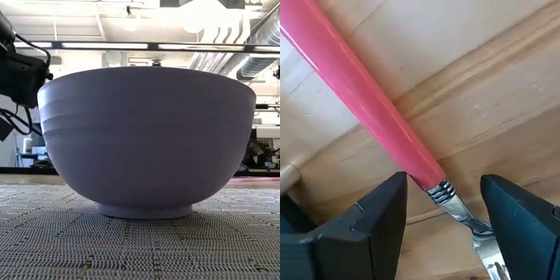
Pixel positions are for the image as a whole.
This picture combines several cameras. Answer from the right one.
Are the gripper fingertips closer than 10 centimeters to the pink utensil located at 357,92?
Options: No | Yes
Yes
